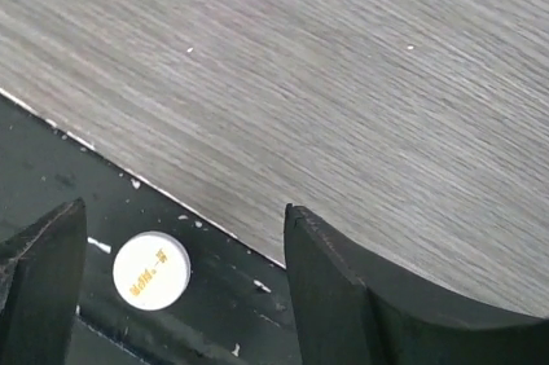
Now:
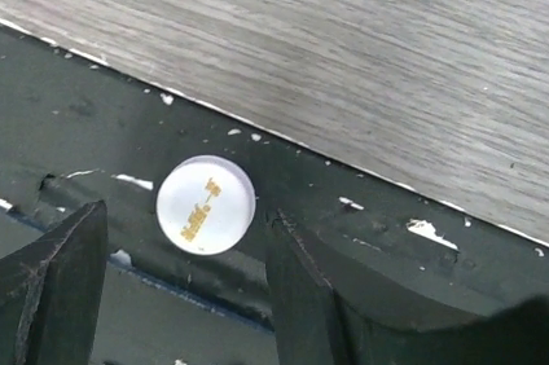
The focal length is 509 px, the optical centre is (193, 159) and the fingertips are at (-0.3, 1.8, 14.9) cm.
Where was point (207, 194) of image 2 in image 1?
[156, 260]
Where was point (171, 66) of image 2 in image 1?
[143, 160]
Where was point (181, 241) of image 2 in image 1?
[128, 295]
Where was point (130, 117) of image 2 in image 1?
[103, 192]
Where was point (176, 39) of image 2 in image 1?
[151, 141]
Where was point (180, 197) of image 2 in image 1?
[133, 260]
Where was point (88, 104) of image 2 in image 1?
[72, 177]
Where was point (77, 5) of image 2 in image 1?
[80, 102]
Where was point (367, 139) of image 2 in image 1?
[279, 238]
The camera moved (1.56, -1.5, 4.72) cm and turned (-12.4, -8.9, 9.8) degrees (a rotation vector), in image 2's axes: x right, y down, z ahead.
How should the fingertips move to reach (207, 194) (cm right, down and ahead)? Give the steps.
In image 1: (156, 260)
Lens distortion: small
Corrected for the turn = (156, 260) rotated by (12.4, 8.9, -9.8) degrees = (243, 147)
Disparity in y = 147 - 194 = -47 px
Pixels from centre = 147 - 159 = -12 px
Depth = (focal length * move down - pixels from centre * move ahead) / disparity = (509 * (-1.5) - (-12) * 4.72) / (-47) = (-763.5 - (-56.64)) / (-47) = -706.86 / (-47) = 15.0 cm
Right of the camera = (x - centre x) * depth / focal length = (207 - 193) * 15.0 / 509 = 0.4 cm
Down from the camera = (y - centre y) * depth / focal length = (194 - 159) * 15.0 / 509 = 1.0 cm
From the fingertips = (right, down, depth) - fingertips = (0.4, 1.0, 15.0) - (-0.3, 1.8, 14.9) = (0.7, -0.8, 0.1) cm
Between the fingers? maybe
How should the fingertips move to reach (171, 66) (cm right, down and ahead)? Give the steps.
In image 1: (143, 160)
Lens distortion: small
Corrected for the turn = (143, 160) rotated by (12.4, 8.9, -9.8) degrees = (213, 51)
Disparity in x = 213 - 171 = 42 px
Pixels from centre = 213 - 193 = 20 px
Depth = (focal length * move right - pixels from centre * move ahead) / disparity = (509 * 1.56 - 20 * 4.72) / 42 = (794.04 - 94.4) / 42 = 699.64 / 42 = 16.7 cm
Right of the camera = (x - centre x) * depth / focal length = (171 - 193) * 16.7 / 509 = -0.7 cm
Down from the camera = (y - centre y) * depth / focal length = (66 - 159) * 16.7 / 509 = -3.1 cm
From the fingertips = (right, down, depth) - fingertips = (-0.7, -3.1, 16.7) - (-0.3, 1.8, 14.9) = (-0.4, -4.9, 1.8) cm
Between the fingers? no
